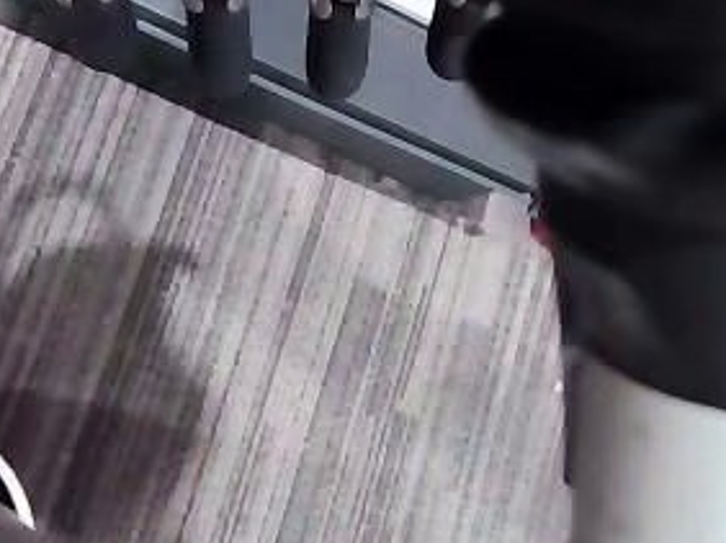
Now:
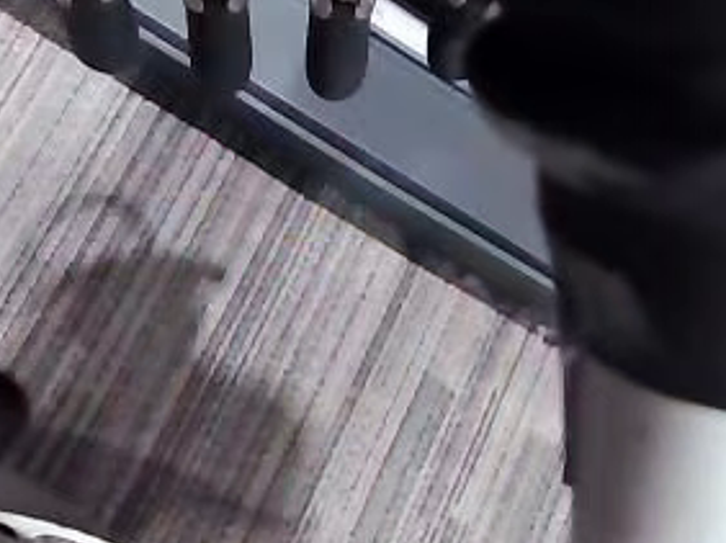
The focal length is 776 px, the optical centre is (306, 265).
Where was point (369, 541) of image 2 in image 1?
[323, 445]
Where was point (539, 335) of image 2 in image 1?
[460, 227]
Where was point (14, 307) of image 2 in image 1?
out of view
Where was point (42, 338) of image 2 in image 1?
out of view
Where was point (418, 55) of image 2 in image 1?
out of view
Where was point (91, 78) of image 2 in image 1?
out of view
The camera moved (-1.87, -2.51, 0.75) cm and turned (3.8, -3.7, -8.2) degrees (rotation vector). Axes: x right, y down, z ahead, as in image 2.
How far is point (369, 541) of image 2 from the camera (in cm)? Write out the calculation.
In image 1: (323, 445)
Lens distortion: small
With the camera's turn undone = (323, 445) rotated by (-3.8, 3.7, 8.2) degrees = (344, 505)
Parallax in y = 505 - 541 = -36 px
Pixels from centre = 505 - 265 = 240 px
Depth = (focal length × move down - pixels from centre × move ahead) / parallax = (776 × (-2.51) - 240 × 0.75) / (-36) = (-1947.76 - 180) / (-36) = -2127.76 / (-36) = 59.1 cm
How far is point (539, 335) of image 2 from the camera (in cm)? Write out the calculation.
In image 1: (460, 227)
Lens distortion: small
With the camera's turn undone = (460, 227) rotated by (-3.8, 3.7, 8.2) degrees = (513, 304)
Parallax in y = 304 - 335 = -31 px
Pixels from centre = 304 - 265 = 39 px
Depth = (focal length × move down - pixels from centre × move ahead) / parallax = (776 × (-2.51) - 39 × 0.75) / (-31) = (-1947.76 - 29.25) / (-31) = -1977.01 / (-31) = 63.8 cm
